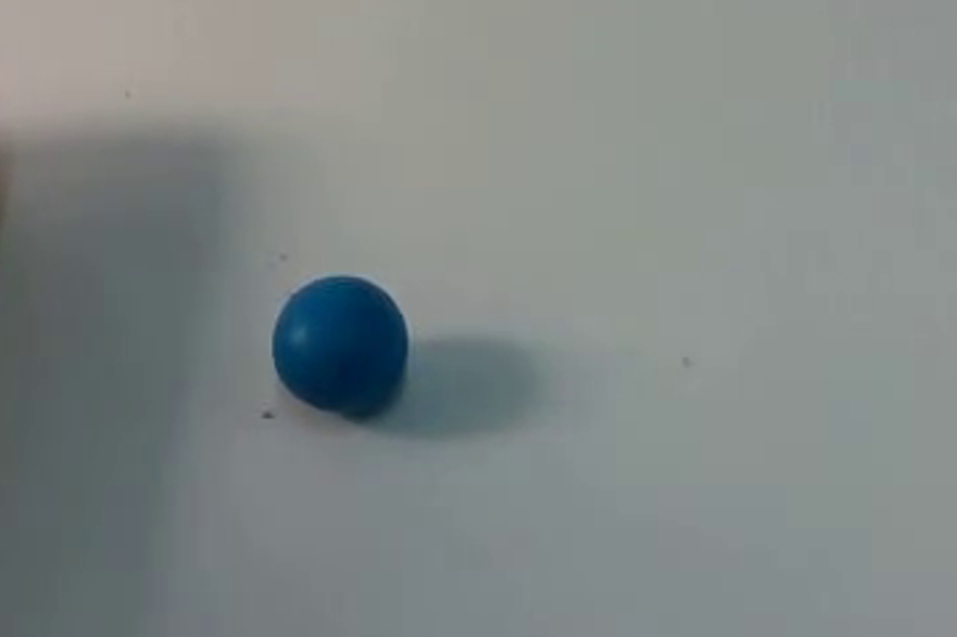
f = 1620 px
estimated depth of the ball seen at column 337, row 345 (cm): 46.4
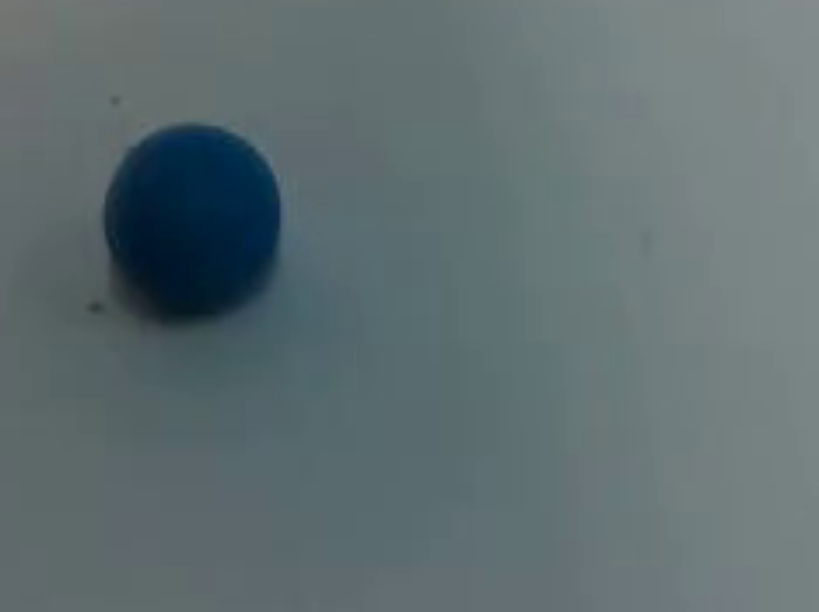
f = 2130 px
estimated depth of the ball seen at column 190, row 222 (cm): 47.1
